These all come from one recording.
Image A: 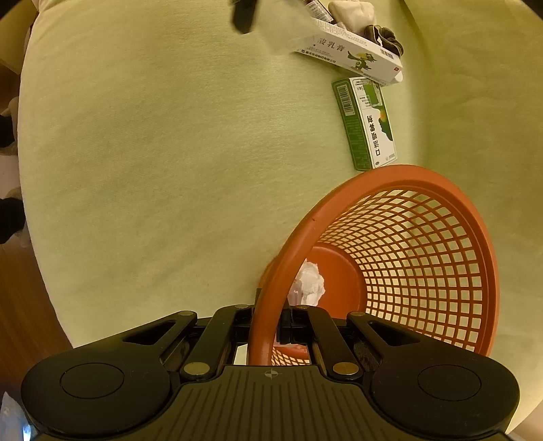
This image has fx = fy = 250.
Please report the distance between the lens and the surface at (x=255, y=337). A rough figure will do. About 9 cm
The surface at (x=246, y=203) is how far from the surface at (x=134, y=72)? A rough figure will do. About 16 cm
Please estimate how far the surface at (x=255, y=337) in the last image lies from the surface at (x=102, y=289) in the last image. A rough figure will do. About 18 cm
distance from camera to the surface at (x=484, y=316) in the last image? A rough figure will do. About 13 cm
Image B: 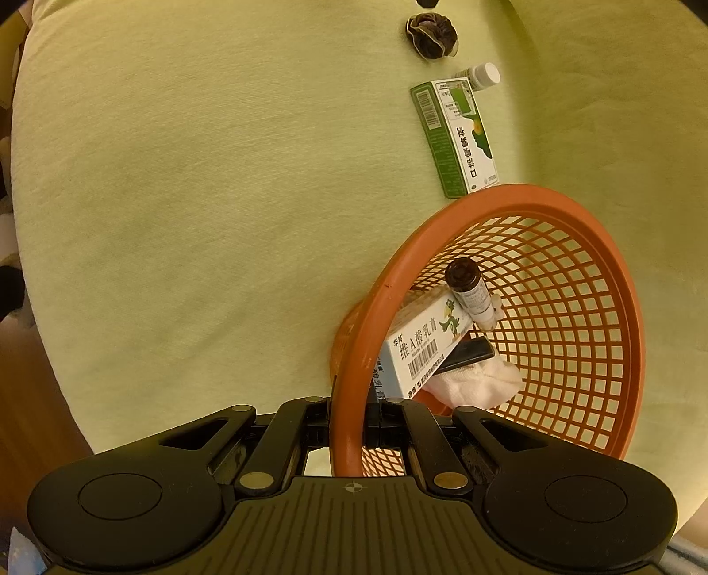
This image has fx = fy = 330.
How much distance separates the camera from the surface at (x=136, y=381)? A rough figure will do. About 17 cm
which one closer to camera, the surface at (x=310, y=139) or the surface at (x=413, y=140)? The surface at (x=310, y=139)
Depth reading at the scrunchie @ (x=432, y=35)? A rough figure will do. About 22 cm
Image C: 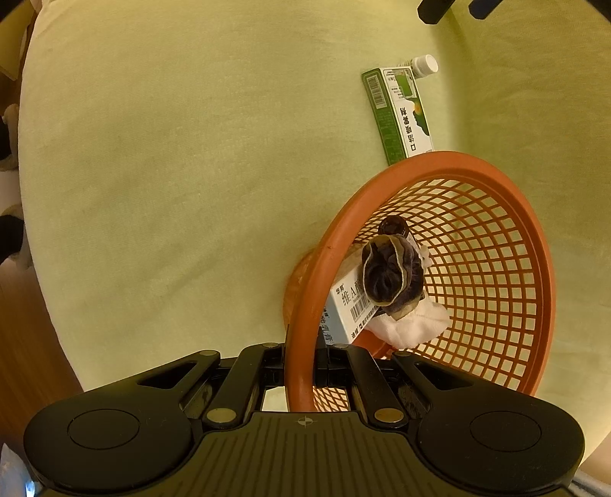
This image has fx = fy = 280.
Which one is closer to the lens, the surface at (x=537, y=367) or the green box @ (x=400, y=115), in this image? The surface at (x=537, y=367)
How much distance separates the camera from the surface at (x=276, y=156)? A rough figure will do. About 22 cm
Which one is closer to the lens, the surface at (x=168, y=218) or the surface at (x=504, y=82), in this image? The surface at (x=168, y=218)
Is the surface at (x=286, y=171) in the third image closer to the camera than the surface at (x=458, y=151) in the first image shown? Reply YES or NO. YES
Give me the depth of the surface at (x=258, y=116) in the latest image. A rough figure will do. About 20 cm
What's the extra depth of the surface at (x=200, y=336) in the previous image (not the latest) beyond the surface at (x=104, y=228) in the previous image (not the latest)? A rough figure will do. About 5 cm
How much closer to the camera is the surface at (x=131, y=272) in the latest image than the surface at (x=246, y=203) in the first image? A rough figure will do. 7 cm
